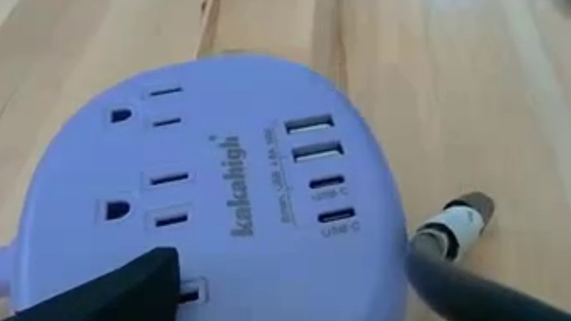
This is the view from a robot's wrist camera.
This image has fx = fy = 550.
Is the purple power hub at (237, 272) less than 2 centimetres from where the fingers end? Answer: no
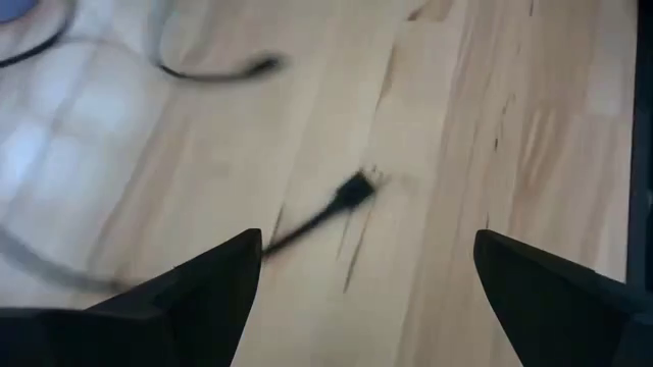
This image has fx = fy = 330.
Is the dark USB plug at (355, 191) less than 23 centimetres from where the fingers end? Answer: yes
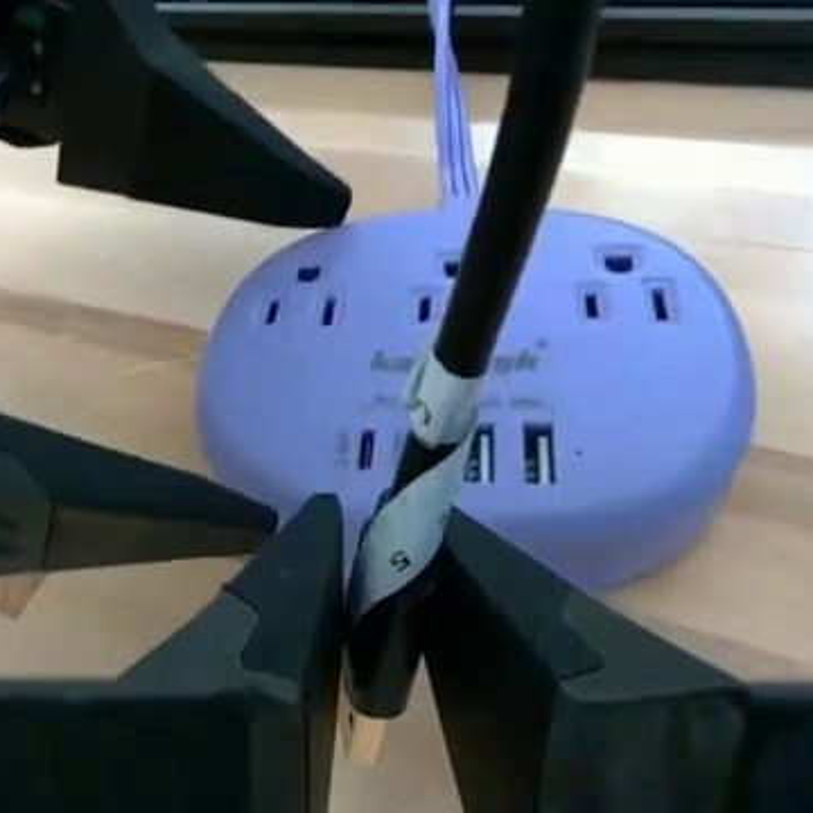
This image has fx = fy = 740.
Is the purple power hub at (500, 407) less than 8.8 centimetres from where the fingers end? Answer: yes
